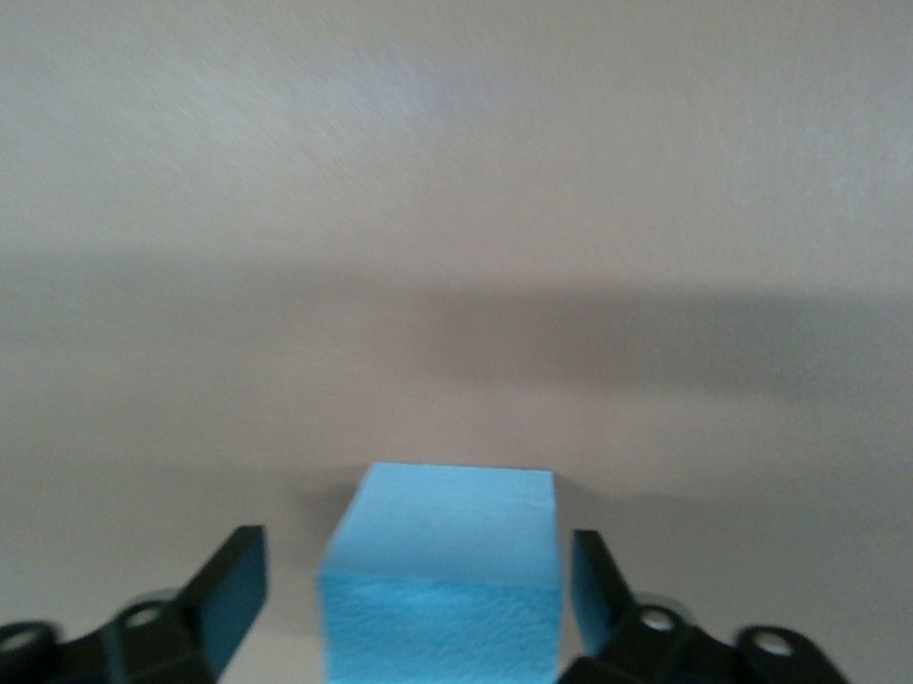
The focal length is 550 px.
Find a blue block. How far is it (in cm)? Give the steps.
Location: (438, 577)
Edges: (318, 573), (559, 573)
Apparent span = 559 − 318 = 241 px
Real span ≈ 5.8 cm
Distance from the camera = focal length × real span / apparent span = 550 × 5.8 / 241 = 13.2 cm
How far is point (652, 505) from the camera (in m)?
0.18
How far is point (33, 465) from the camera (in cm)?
19.2
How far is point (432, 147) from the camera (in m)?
0.16
